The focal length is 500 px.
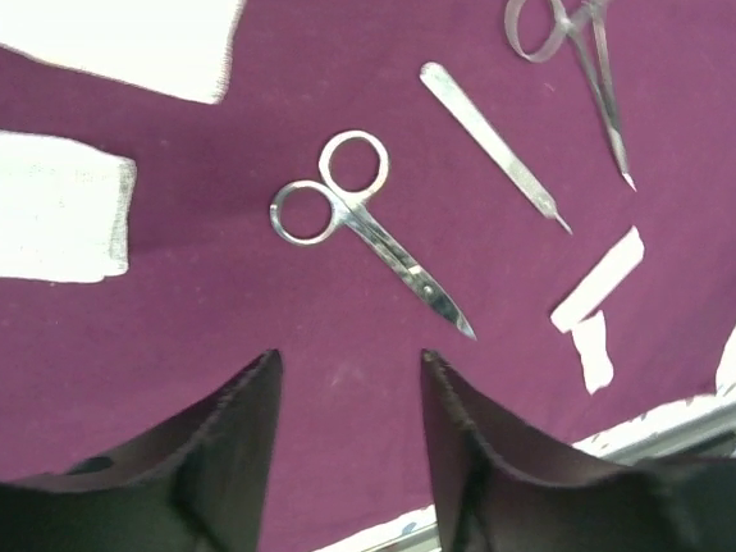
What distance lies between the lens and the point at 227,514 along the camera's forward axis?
90 mm

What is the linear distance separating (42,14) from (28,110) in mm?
26

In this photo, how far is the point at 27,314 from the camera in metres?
0.17

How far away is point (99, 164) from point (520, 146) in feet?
0.54

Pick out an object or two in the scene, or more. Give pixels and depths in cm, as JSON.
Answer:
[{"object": "straight steel instrument", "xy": [494, 146], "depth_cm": 21.1}]

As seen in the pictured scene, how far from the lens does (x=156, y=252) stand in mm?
177

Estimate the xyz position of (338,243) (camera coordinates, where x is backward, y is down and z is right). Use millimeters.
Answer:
(-205, -13, -12)

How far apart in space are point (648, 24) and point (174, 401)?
260mm

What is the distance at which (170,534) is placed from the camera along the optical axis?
0.212ft

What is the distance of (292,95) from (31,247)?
0.10 m

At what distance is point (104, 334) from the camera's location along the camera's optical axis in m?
0.18

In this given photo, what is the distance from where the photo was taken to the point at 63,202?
15.6 centimetres

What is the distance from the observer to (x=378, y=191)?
200 mm

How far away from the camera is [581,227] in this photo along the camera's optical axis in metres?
0.26

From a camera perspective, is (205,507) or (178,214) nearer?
(205,507)

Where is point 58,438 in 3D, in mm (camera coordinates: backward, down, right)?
(-199, 65, -123)

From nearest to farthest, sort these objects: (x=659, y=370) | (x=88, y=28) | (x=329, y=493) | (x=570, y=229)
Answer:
(x=88, y=28) → (x=570, y=229) → (x=329, y=493) → (x=659, y=370)

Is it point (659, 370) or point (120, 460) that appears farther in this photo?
point (659, 370)
